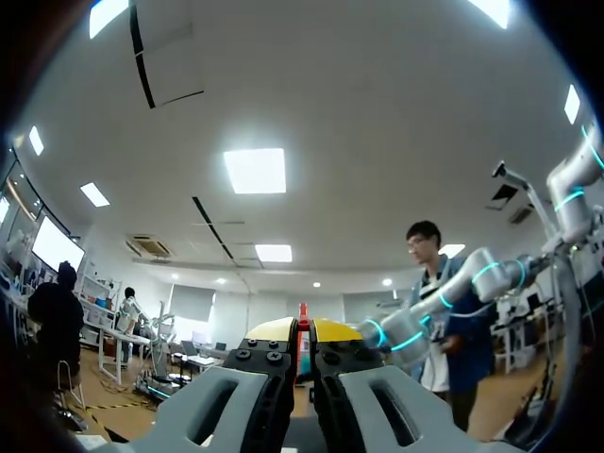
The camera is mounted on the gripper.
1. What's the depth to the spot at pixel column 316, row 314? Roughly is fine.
4.6 m
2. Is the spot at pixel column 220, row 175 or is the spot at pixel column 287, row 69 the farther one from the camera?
the spot at pixel column 220, row 175
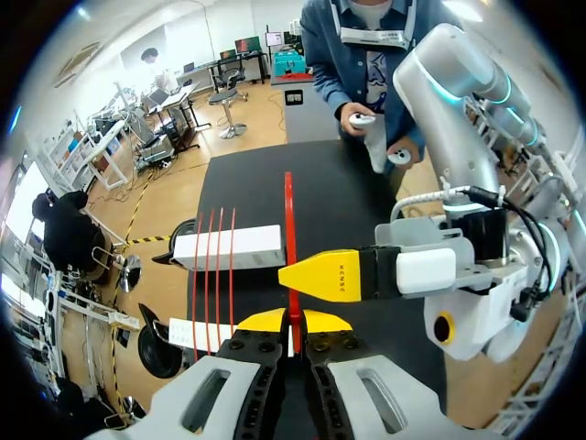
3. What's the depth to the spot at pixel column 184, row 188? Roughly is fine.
1.8 m
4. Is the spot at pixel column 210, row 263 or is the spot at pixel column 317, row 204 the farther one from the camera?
the spot at pixel column 317, row 204
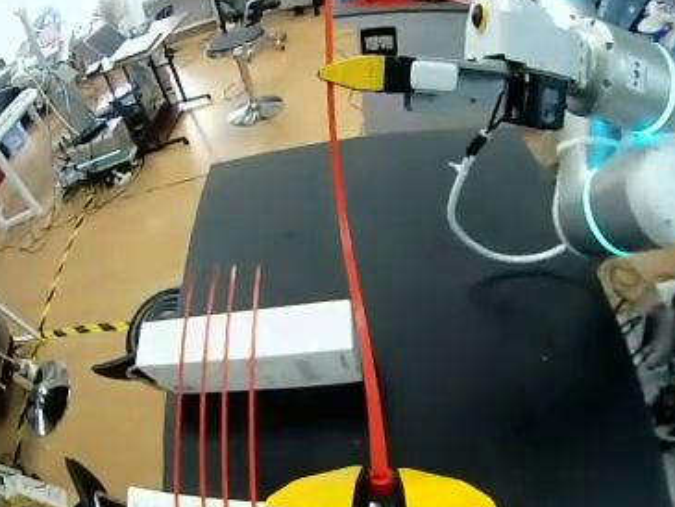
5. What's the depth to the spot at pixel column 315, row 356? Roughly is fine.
0.4 m
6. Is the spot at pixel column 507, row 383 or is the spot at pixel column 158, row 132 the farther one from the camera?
the spot at pixel column 158, row 132
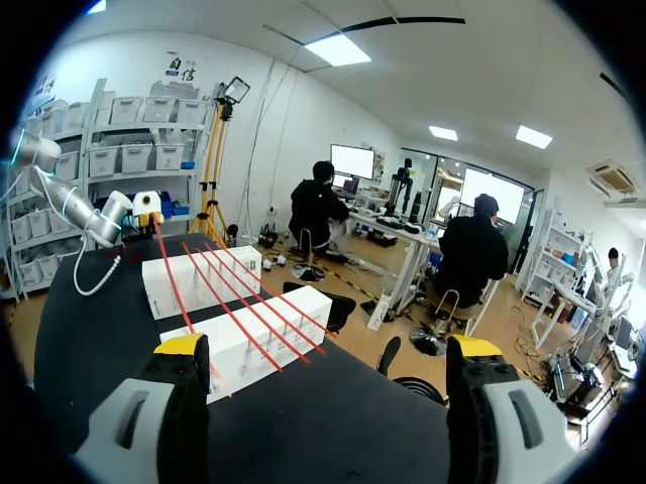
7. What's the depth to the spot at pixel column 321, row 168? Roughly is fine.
2.0 m
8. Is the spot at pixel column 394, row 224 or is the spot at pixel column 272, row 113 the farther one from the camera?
the spot at pixel column 272, row 113
